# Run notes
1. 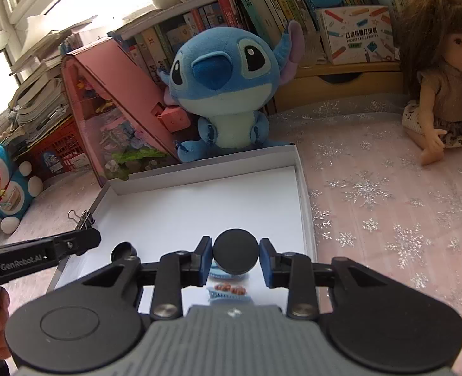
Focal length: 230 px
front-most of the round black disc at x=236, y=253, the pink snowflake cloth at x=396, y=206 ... The round black disc
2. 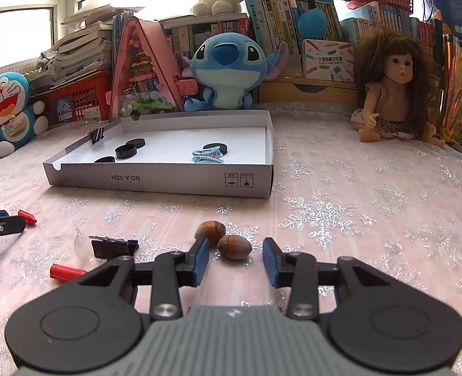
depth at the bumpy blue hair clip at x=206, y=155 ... 11.5 inches
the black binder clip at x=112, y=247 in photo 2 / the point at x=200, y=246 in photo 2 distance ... 3.2 inches
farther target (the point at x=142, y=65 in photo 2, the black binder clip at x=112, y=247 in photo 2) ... The point at x=142, y=65 in photo 2
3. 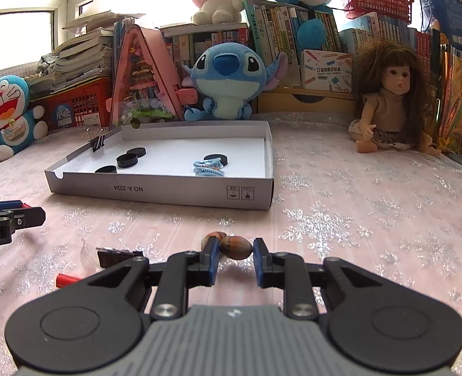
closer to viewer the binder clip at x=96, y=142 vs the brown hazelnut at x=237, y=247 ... The brown hazelnut
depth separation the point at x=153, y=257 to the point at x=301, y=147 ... 8.3 inches
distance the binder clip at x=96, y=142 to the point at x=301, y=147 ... 14.3 inches
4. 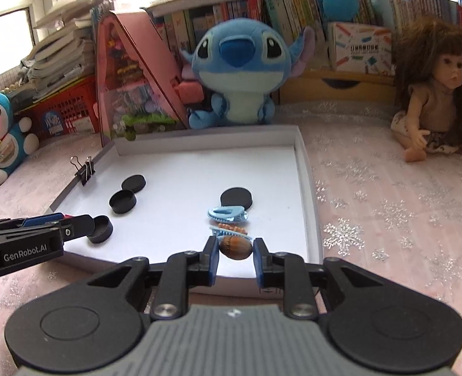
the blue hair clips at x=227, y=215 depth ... 8.8 inches
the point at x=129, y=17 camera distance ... 10.7 inches
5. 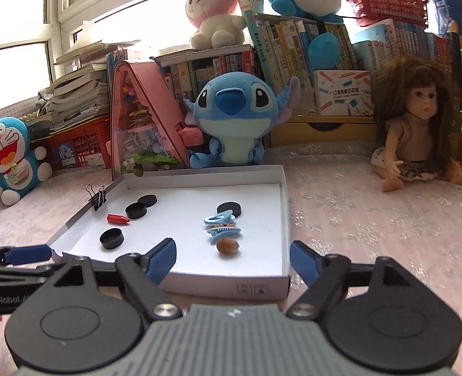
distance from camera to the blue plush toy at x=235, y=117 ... 14.4 inches
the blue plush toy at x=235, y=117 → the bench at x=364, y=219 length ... 9.7 inches
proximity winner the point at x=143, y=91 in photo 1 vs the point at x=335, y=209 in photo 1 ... The point at x=335, y=209 in photo 1
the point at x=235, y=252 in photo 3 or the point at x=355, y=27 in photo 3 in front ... The point at x=235, y=252 in photo 3
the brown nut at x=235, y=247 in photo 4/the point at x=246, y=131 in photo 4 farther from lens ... The point at x=246, y=131 in photo 4
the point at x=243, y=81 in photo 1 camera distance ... 10.0 inches
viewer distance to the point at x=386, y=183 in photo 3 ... 10.9 inches
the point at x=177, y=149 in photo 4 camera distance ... 14.0 inches
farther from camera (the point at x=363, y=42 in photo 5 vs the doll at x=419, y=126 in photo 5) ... The point at x=363, y=42 in photo 5
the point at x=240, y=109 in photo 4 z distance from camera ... 12.9 inches
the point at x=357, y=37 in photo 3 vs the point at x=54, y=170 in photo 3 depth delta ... 5.8 inches
